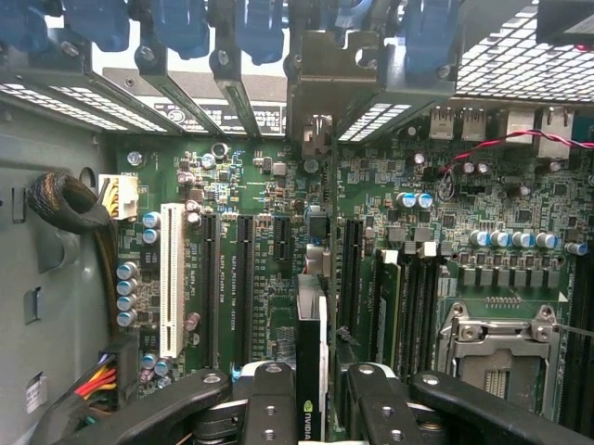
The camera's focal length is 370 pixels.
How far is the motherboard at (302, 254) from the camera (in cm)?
22.2
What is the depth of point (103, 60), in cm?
9.9
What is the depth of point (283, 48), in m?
0.094
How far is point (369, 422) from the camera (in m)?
0.080
